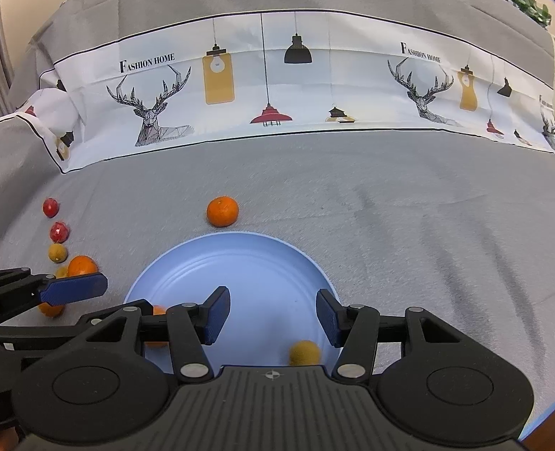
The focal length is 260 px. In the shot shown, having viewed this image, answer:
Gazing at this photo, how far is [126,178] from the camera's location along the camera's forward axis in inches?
15.29

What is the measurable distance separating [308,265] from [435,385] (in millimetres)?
198

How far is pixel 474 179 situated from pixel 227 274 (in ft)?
1.395

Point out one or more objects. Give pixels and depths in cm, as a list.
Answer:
- small yellow fruit [305, 352]: 19.9 cm

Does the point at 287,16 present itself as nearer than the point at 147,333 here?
No

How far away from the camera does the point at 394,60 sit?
47.0 cm

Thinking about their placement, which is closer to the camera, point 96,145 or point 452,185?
point 452,185

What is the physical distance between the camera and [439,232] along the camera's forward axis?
0.947ft

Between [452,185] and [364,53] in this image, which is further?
[364,53]

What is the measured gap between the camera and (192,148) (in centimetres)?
43.8

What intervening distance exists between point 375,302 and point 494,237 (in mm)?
214

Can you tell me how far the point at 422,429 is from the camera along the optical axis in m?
0.034

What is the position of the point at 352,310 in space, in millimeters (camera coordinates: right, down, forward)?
(29, 33, 97)

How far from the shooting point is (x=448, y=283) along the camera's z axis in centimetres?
23.9

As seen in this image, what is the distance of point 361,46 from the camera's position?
456 mm

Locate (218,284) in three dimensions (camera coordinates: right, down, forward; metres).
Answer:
(-0.058, 0.058, 0.254)

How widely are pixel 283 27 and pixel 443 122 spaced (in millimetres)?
416

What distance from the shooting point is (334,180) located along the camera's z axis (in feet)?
1.190
